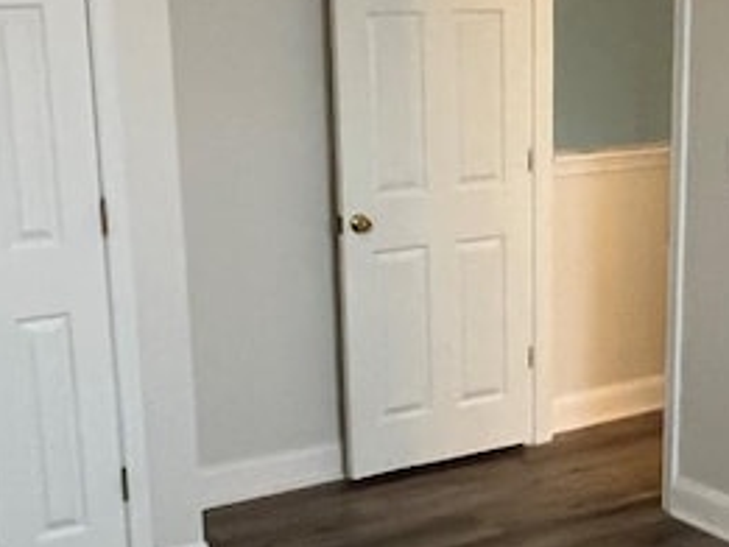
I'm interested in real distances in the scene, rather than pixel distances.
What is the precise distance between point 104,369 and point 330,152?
118 centimetres

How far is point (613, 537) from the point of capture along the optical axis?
153 inches

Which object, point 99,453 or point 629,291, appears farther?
point 629,291

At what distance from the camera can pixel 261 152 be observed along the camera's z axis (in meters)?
4.16

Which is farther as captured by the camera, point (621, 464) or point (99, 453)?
point (621, 464)

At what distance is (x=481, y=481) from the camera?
4.42m

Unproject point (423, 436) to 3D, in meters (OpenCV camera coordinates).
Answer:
(0.20, 0.56, 4.48)

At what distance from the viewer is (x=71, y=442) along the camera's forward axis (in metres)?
3.43

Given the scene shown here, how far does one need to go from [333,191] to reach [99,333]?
1.11 metres

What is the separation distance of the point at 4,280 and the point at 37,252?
104 mm

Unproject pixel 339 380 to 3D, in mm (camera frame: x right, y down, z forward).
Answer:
(-81, 364, 4421)

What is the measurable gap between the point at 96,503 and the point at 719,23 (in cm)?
216

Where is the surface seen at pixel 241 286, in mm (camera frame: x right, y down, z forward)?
(-387, 41, 4206)

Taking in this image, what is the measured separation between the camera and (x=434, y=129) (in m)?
4.28

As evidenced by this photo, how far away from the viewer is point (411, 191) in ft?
14.1

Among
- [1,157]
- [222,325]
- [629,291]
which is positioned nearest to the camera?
[1,157]

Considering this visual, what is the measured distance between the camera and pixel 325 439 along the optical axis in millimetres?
4454

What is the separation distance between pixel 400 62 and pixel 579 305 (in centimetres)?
125

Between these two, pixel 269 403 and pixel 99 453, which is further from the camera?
pixel 269 403

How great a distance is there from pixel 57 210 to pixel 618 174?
2.35m

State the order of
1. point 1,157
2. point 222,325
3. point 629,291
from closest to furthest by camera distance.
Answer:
point 1,157 → point 222,325 → point 629,291

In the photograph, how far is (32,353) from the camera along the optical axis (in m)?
3.34

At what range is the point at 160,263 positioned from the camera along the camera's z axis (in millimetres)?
3476
